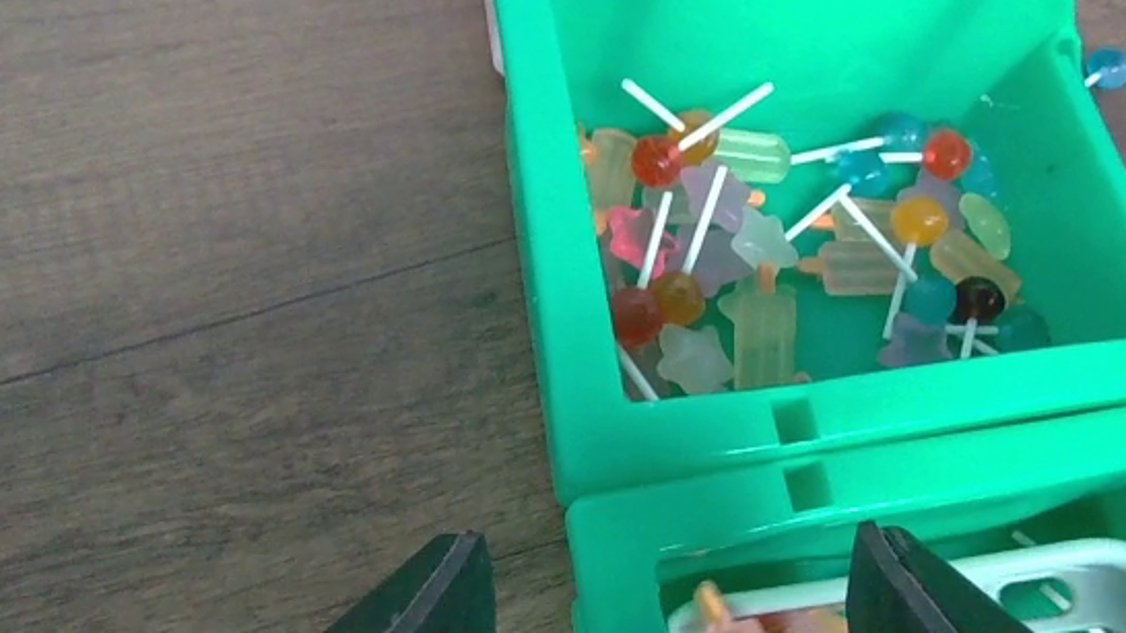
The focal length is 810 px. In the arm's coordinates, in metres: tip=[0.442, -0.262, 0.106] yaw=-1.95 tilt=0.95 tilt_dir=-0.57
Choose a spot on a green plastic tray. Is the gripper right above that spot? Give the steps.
Green plastic tray: at (929, 9)
Going straight down, the gripper lands at: (648, 591)
Gap right in the picture: about 0.075 m
Gap up in the picture: about 0.142 m
Picture right, in the arm's axes = (cos(yaw), sin(yaw)) = (cos(-1.95), sin(-1.95)) = (-0.370, -0.929)
Picture up, in the arm's axes = (-sin(yaw), cos(yaw)) = (0.929, -0.370)
Move = gap right * picture right + gap up * picture up = 0.075 * (-0.370, -0.929) + 0.142 * (0.929, -0.370) = (0.104, -0.122) m
New position = tip + move = (0.442, -0.262) + (0.104, -0.122) = (0.546, -0.384) m
Distance to move = sqrt(0.104^2 + (-0.122)^2) = 0.160 m
Lined up (within 0.02 m)? 0.160 >= 0.02, so no
